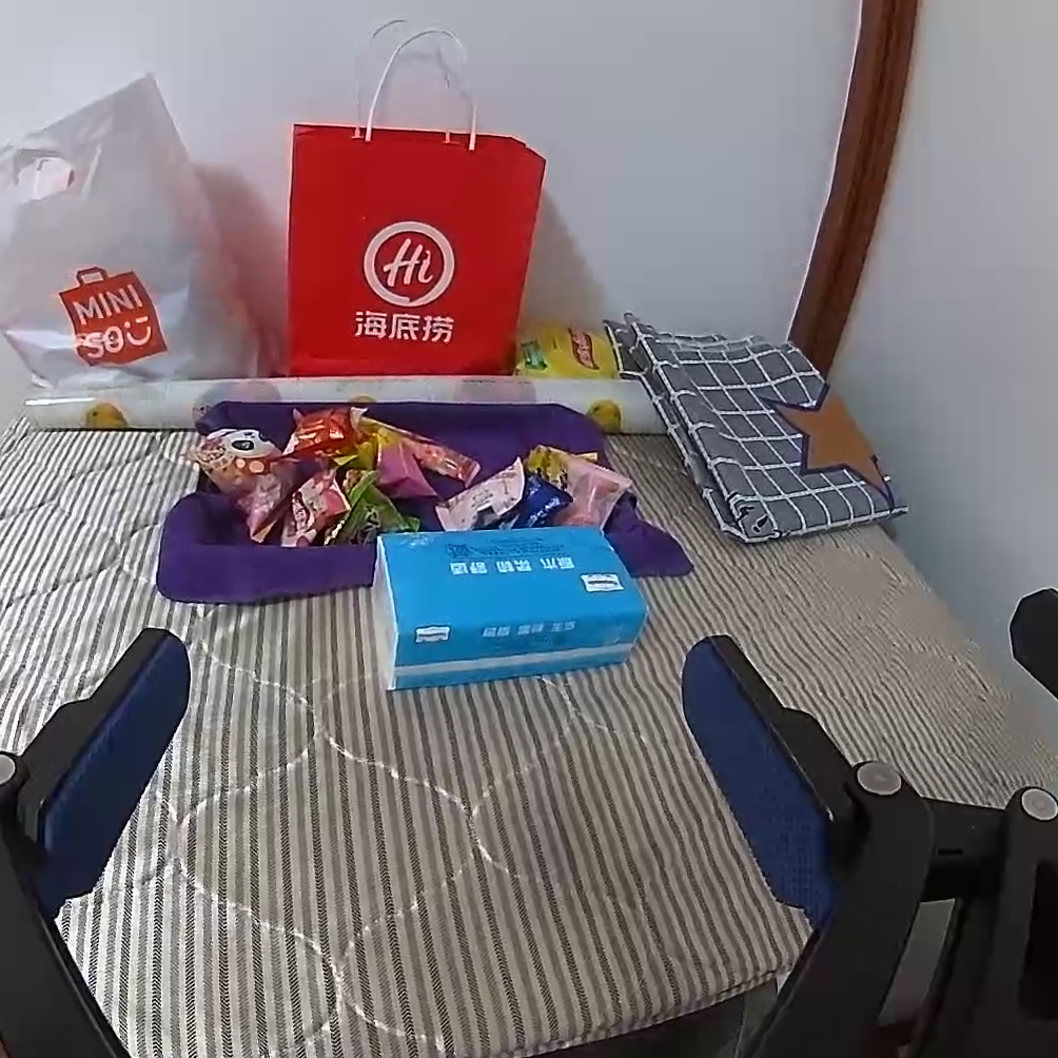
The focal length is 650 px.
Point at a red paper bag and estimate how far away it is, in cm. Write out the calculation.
Location: (409, 230)
Opposite edges: (288, 244), (530, 244)
Size in pixels = 530 - 288 = 242 px
Actual size ≈ 22.9 cm
Distance from the camera = focal length × actual size / size in pixels = 650 × 22.9 / 242 = 61.5 cm
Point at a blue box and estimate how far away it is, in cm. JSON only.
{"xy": [503, 601], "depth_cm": 36.8}
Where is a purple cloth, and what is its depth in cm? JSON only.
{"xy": [210, 563], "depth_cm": 40.6}
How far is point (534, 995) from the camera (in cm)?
22.1
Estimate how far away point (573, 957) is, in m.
0.24
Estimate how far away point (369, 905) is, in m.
0.26
